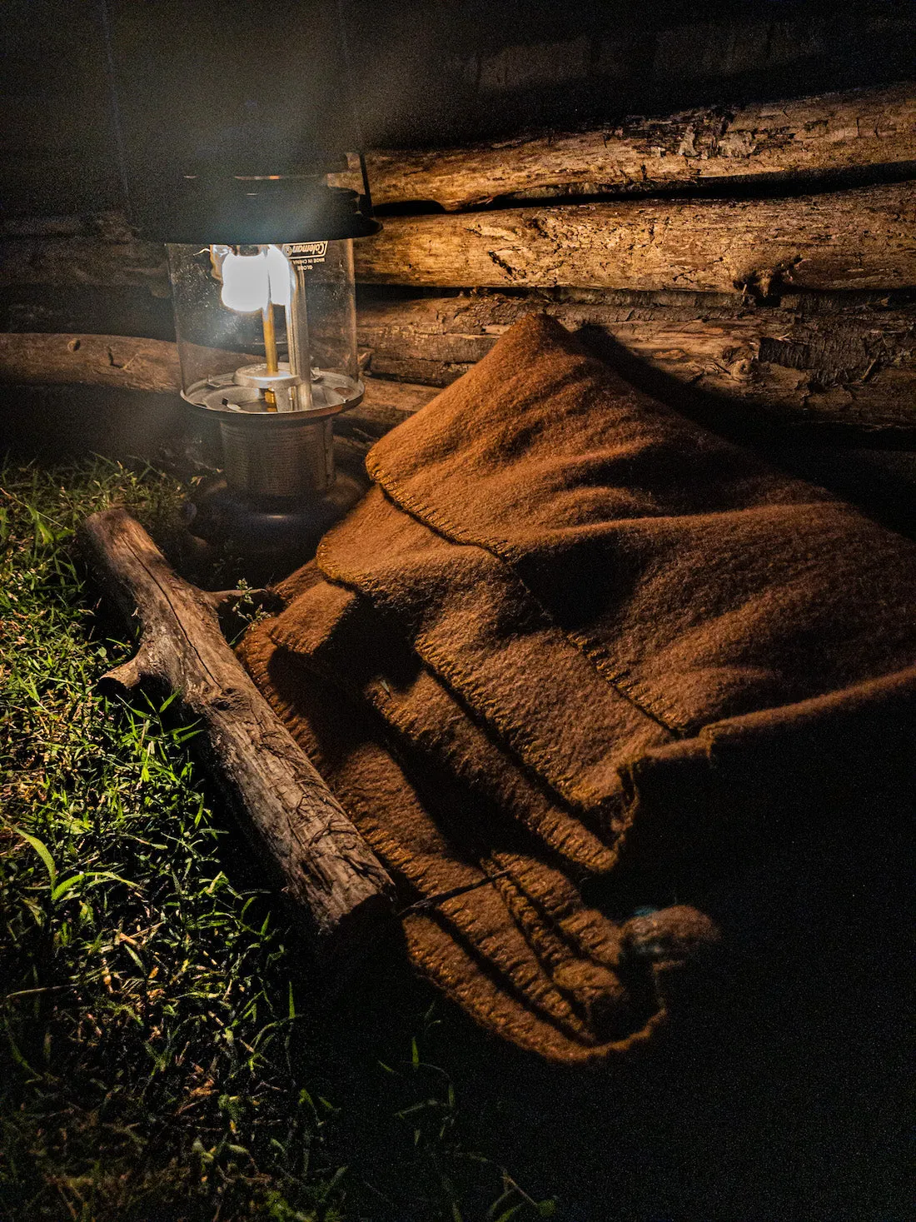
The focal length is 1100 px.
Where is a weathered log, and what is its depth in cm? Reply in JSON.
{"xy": [242, 743], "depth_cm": 71.9}
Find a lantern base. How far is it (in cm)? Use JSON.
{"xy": [267, 522], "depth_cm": 92.1}
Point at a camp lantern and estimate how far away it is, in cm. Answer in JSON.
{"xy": [270, 346], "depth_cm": 92.4}
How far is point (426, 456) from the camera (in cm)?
82.1
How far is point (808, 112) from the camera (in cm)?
74.8
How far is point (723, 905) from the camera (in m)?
0.570
